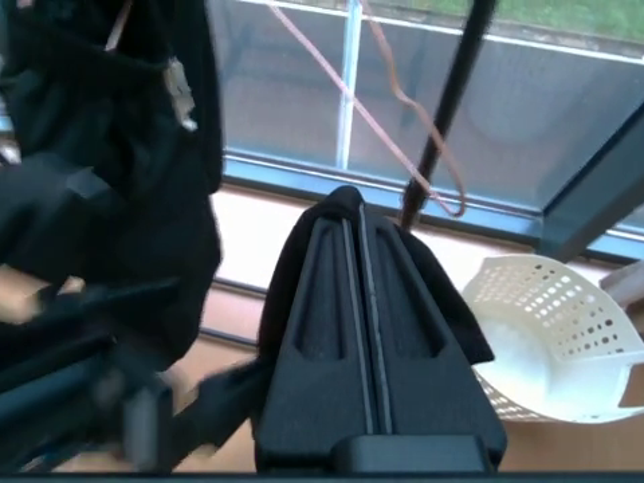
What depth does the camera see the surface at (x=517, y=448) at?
1.021 meters

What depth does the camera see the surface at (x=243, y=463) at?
1.049 meters

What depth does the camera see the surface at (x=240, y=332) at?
1.167 meters

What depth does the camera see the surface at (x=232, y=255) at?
1.249 meters

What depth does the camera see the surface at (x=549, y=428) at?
1.041 meters

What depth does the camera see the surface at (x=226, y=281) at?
1.211 meters

